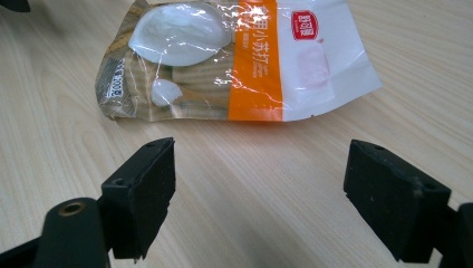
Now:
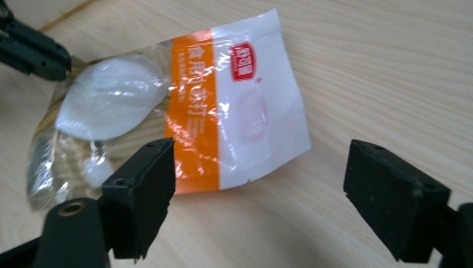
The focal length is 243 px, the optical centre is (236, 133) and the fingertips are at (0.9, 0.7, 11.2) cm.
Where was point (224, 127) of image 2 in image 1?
[286, 75]
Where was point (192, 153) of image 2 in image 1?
[258, 89]
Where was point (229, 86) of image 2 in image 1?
[291, 43]
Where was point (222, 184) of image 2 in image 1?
[285, 117]
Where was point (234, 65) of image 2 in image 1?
[296, 27]
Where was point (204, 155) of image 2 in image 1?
[269, 93]
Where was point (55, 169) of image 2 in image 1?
[125, 84]
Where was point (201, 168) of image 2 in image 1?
[266, 102]
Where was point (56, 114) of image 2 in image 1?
[128, 39]
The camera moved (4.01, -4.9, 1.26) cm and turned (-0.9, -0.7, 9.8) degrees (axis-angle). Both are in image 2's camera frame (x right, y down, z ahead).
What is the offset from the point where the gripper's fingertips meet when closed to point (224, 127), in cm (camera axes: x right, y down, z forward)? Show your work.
In image 1: (286, 75)
Lens distortion: small
With the camera's turn undone = (286, 75) rotated by (0.9, 0.7, -9.8) degrees = (278, 63)
Parallax in y = 63 − 127 = -64 px
Pixels from centre = 63 − 133 = -70 px
Depth = (focal length × move down − pixels from centre × move ahead) / parallax = (243 × (-4.9) − (-70) × 1.26) / (-64) = (-1190.7 − (-88.2)) / (-64) = -1102.5 / (-64) = 17.2 cm
Right of the camera = (x − centre x) × depth / focal length = (224 − 236) × 17.2 / 243 = -0.8 cm
Down from the camera = (y − centre y) × depth / focal length = (127 − 133) × 17.2 / 243 = -0.4 cm
From the fingertips = (right, down, depth) − fingertips = (-0.8, -0.4, 17.2) − (0.9, 0.7, 11.2) = (-1.7, -1.1, 6.0) cm
Is that point where the fingertips would close? no
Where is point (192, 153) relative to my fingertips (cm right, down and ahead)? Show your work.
In image 1: (258, 89)
Lens distortion: small
With the camera's turn undone = (258, 89) rotated by (0.9, 0.7, -9.8) degrees = (253, 82)
Parallax in y = 82 − 153 = -71 px
Pixels from centre = 82 − 133 = -51 px
Depth = (focal length × move down − pixels from centre × move ahead) / parallax = (243 × (-4.9) − (-51) × 1.26) / (-71) = (-1190.7 − (-64.26)) / (-71) = -1126.44 / (-71) = 15.9 cm
Right of the camera = (x − centre x) × depth / focal length = (192 − 236) × 15.9 / 243 = -2.9 cm
Down from the camera = (y − centre y) × depth / focal length = (153 − 133) × 15.9 / 243 = 1.3 cm
From the fingertips = (right, down, depth) − fingertips = (-2.9, 1.3, 15.9) − (0.9, 0.7, 11.2) = (-3.8, 0.6, 4.7) cm
Is that point where the fingertips would close? no
